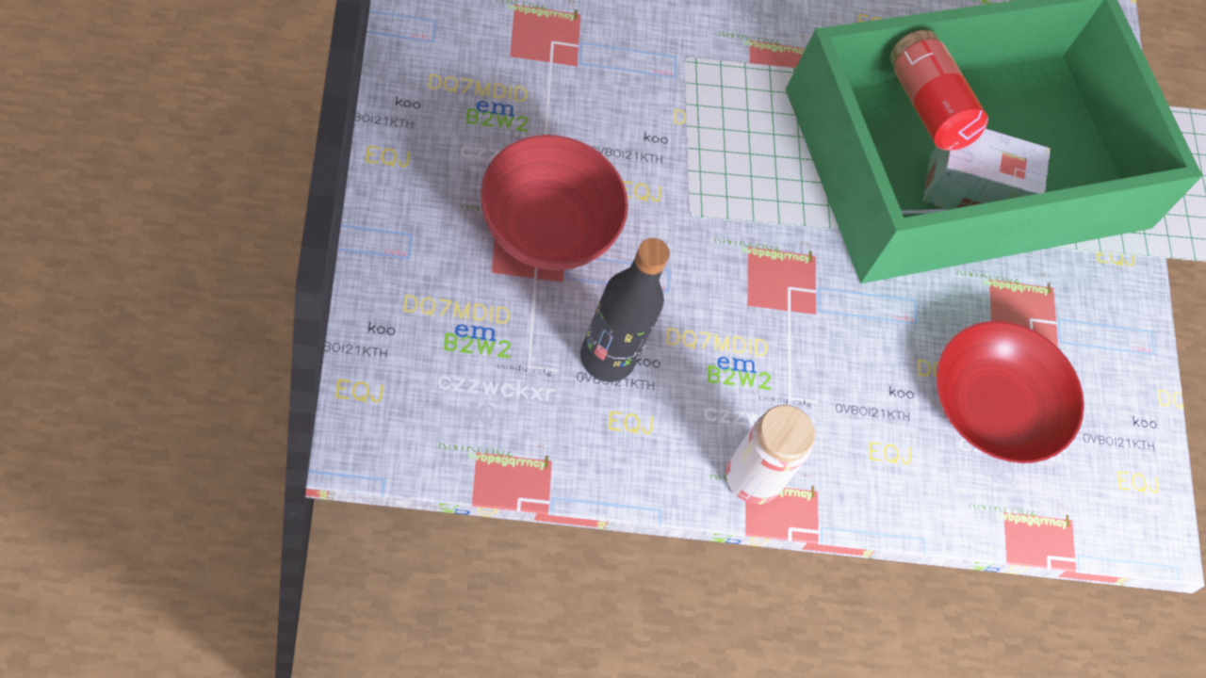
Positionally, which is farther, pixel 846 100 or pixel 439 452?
pixel 846 100

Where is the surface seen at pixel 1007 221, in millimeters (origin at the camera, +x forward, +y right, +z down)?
(1852, 438, -127)

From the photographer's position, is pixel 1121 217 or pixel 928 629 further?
pixel 928 629

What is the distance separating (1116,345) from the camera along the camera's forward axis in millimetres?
1922

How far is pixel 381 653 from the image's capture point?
8.017 feet

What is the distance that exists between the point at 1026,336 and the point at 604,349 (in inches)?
18.96

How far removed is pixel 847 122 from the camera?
1.85 meters

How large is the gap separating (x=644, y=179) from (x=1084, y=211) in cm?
48.8

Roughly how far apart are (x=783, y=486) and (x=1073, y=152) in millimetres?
608

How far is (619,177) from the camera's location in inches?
71.77

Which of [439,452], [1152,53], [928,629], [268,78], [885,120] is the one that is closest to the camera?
[439,452]

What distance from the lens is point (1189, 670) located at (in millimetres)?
2665

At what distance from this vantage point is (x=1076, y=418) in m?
1.83

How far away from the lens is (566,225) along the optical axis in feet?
6.08

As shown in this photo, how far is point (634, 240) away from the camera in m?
1.86

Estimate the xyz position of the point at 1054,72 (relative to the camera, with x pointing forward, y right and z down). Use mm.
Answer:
(2072, 548, -324)

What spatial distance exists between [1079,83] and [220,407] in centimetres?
131.6
